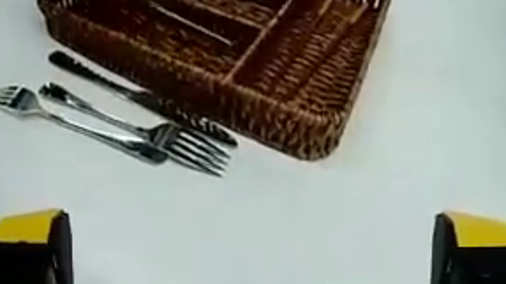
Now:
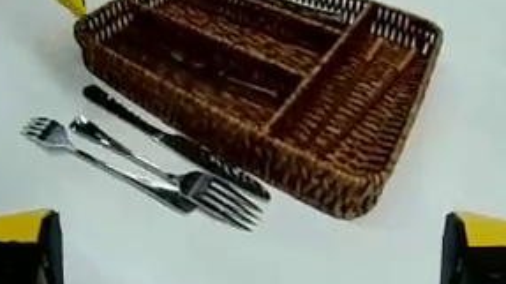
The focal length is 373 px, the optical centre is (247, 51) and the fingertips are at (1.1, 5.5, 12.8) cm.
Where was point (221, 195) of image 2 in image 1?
[190, 144]
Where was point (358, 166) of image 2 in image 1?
[318, 111]
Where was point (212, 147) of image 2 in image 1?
[177, 100]
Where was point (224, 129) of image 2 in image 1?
[189, 81]
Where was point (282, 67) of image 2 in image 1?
[241, 21]
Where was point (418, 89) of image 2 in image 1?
[370, 38]
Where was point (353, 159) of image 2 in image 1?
[312, 105]
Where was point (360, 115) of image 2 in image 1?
[316, 64]
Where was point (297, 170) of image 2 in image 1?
[260, 115]
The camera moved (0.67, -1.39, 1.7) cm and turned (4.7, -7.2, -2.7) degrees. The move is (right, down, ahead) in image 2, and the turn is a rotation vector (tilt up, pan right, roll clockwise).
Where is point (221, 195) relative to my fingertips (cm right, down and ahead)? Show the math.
Same point in image 1: (190, 144)
Lens distortion: too large to triangulate
Estimated depth: about 27.7 cm
Right of the camera: about -2.0 cm
Down from the camera: about 11.3 cm
Offset = (right, down, depth) - fingertips = (-2.0, 11.3, 27.7) - (1.1, 5.5, 12.8) = (-3.1, 5.8, 14.9) cm
Between the fingers? no
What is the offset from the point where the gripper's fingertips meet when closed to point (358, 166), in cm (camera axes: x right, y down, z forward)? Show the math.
Same point in image 1: (318, 111)
Lens distortion: too large to triangulate
Estimated depth: about 30.1 cm
Right of the camera: about 9.6 cm
Down from the camera: about 10.0 cm
Offset = (right, down, depth) - fingertips = (9.6, 10.0, 30.1) - (1.1, 5.5, 12.8) = (8.5, 4.5, 17.3) cm
Between the fingers? no
